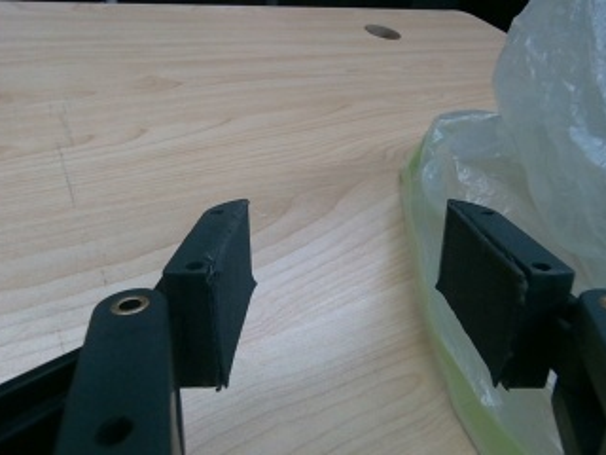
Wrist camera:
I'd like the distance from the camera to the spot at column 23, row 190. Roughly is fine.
Around 230 millimetres.
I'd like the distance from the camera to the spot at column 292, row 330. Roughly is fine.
Around 196 millimetres.
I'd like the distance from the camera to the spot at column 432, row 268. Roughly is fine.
Around 236 millimetres.
